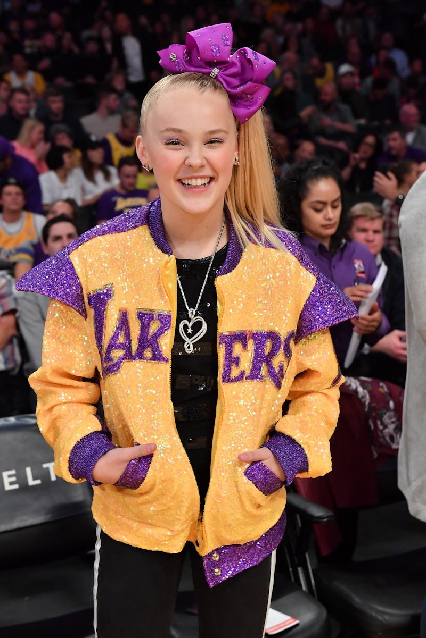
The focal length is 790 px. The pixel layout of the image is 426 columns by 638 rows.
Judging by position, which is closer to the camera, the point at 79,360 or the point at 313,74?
the point at 79,360

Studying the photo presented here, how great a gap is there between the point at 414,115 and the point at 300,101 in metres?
1.36

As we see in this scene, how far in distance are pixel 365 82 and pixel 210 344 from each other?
9493mm

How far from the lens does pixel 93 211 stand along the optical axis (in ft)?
20.6

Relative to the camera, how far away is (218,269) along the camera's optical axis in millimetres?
1521

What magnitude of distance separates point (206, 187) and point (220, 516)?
60 centimetres

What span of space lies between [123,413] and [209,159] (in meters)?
0.49

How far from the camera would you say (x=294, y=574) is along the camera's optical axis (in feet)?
7.95

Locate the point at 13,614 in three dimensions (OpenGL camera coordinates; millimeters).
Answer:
(-531, -788, -2094)

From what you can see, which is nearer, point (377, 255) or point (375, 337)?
point (375, 337)

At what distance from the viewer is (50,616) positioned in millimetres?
2070

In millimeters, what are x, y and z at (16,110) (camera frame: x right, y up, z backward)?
(-1840, 1955, -7348)

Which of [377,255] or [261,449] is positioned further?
[377,255]

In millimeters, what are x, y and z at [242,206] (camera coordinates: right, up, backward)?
(59, 229, -1587)

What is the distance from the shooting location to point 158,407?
143 cm

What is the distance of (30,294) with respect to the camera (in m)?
3.54

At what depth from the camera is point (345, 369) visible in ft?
9.70

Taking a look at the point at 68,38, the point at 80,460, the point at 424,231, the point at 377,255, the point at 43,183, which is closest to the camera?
the point at 80,460

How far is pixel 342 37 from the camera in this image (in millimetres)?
11039

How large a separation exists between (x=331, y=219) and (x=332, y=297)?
4.79 feet

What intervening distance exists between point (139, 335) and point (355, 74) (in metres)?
9.63

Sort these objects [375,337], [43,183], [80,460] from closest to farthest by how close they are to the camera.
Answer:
1. [80,460]
2. [375,337]
3. [43,183]

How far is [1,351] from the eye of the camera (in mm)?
3480
